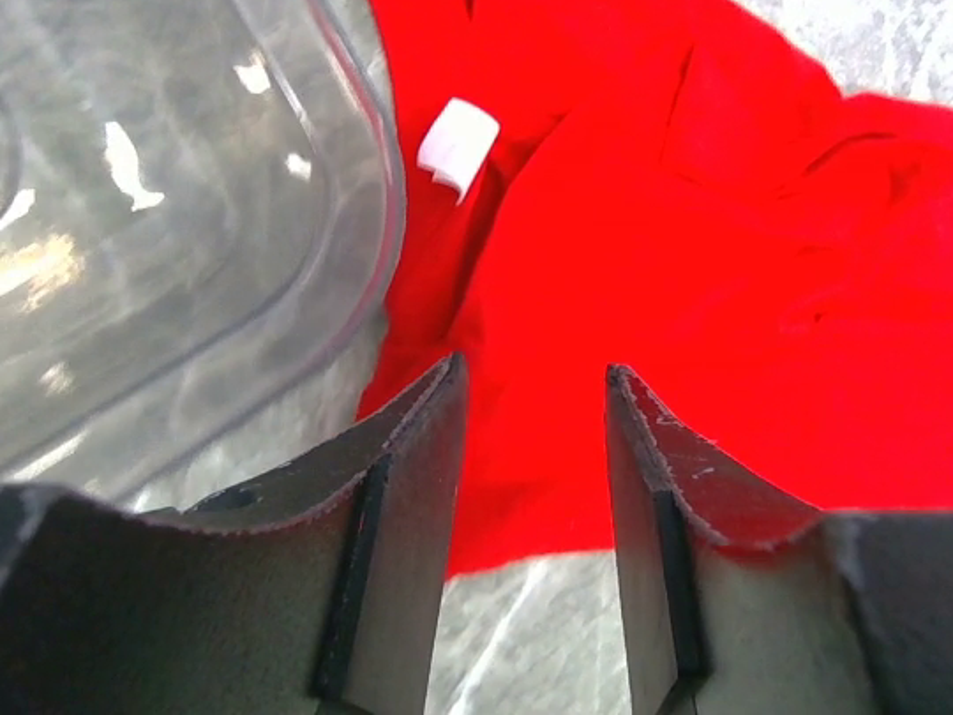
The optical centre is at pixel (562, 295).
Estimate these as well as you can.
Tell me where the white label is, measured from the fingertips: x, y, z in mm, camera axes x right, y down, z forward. -27, -64, 64
